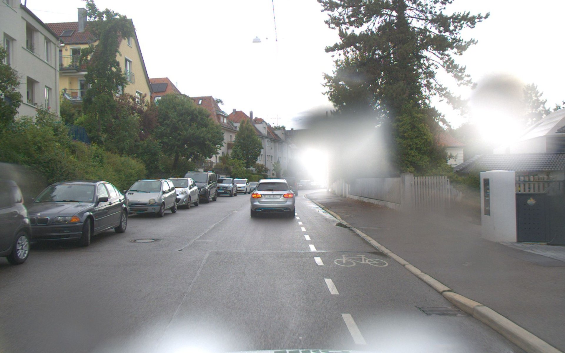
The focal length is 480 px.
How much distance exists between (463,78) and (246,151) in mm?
54675

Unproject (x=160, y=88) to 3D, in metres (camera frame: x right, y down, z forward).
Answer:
(-17.27, -11.13, 64.93)

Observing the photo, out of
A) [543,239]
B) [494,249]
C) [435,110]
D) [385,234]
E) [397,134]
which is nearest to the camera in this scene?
[494,249]

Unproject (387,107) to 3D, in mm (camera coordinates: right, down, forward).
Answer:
(5462, -3412, 25798)

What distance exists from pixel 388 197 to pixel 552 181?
10.2 meters

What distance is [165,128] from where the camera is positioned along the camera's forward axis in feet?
140

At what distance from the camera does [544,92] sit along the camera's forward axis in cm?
7618

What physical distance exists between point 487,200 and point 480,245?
52.0 inches

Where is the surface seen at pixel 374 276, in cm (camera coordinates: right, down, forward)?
(144, 160, 779)

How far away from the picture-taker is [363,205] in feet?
77.9

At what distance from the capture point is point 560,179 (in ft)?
36.1

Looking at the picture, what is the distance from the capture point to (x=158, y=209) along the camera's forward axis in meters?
18.5

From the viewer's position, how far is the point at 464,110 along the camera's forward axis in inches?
968

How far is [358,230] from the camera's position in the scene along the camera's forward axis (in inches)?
559

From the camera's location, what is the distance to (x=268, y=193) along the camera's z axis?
17651 mm

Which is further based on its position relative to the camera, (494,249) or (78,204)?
(78,204)

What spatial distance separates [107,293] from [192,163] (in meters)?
44.2

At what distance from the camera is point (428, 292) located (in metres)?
6.65

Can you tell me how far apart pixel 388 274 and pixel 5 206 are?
21.8 feet

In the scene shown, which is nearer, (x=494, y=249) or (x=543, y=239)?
(x=494, y=249)

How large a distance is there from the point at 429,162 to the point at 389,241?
1205cm

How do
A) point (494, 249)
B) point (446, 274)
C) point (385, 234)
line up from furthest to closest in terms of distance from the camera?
point (385, 234) → point (494, 249) → point (446, 274)
